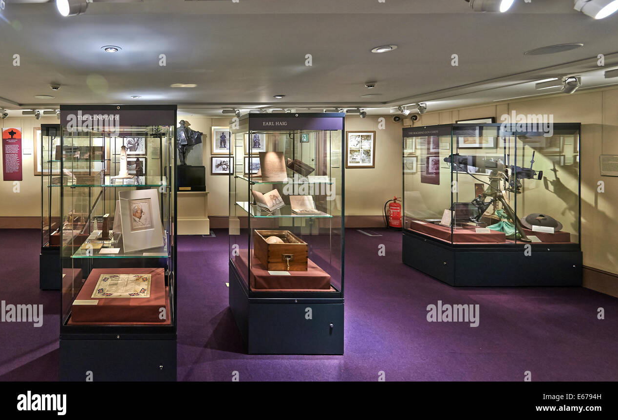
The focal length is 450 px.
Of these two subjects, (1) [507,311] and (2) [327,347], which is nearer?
(2) [327,347]

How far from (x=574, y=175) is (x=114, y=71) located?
5.64m

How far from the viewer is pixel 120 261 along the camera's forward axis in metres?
2.80

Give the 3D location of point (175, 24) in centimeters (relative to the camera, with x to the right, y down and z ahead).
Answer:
(-92, -128, 311)

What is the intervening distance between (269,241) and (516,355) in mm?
2158

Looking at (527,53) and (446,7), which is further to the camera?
(527,53)

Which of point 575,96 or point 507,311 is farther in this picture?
point 575,96

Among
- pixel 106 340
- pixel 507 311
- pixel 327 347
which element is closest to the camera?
pixel 106 340

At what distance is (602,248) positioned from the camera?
5506 mm

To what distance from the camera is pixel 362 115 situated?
8.26 m

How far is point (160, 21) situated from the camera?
3023 millimetres

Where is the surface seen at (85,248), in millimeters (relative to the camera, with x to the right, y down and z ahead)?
(-1346, 233, 2710)

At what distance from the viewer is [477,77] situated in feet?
16.8

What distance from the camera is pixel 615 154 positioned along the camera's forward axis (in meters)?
5.33

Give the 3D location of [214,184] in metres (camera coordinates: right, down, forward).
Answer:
(-2.17, -0.57, 10.26)

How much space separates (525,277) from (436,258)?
110 centimetres

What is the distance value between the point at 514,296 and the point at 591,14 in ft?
11.4

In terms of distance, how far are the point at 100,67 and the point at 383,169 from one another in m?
7.27

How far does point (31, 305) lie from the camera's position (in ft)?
15.3

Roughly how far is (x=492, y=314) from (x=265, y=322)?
2486 millimetres

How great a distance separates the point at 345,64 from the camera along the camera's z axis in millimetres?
4429

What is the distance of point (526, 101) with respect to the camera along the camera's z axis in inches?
263

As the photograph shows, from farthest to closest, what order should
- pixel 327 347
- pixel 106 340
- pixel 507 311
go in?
pixel 507 311 > pixel 327 347 > pixel 106 340
